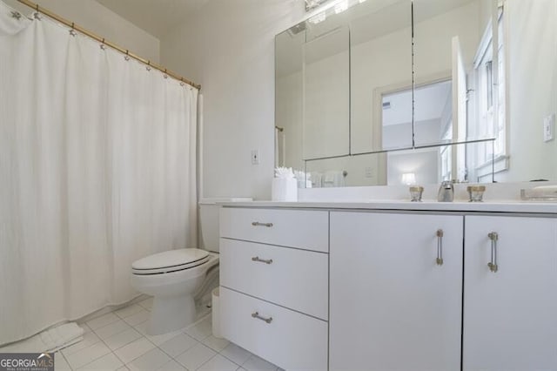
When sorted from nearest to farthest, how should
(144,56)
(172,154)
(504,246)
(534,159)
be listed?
(504,246), (534,159), (172,154), (144,56)

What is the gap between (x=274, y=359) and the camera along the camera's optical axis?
3.00ft

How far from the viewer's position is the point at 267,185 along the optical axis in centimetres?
150

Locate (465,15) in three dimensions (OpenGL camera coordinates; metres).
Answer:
(0.85, 0.77, -0.97)

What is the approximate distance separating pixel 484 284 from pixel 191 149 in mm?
1942

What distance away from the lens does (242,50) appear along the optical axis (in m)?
1.64

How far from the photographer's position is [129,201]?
154cm

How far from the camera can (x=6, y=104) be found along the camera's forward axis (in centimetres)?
109

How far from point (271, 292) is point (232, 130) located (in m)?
1.23

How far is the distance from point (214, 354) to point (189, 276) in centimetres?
42

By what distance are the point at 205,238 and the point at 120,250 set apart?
569mm

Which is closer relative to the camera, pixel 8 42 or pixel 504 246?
pixel 504 246

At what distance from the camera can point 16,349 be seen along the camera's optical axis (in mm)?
1071

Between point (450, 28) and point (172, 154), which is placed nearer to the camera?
point (450, 28)

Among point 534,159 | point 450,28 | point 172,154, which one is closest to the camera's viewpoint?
point 534,159

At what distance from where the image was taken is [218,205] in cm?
156

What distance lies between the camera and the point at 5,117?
43.2 inches

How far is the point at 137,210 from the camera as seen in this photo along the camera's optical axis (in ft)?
5.19

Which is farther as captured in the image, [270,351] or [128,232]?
[128,232]

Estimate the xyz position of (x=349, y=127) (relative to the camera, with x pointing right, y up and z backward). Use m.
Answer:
(0.41, 0.34, -1.24)

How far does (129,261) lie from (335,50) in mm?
1987

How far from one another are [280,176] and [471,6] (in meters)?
1.17

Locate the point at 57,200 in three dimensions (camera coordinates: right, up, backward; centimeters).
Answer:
(-130, -9, -125)
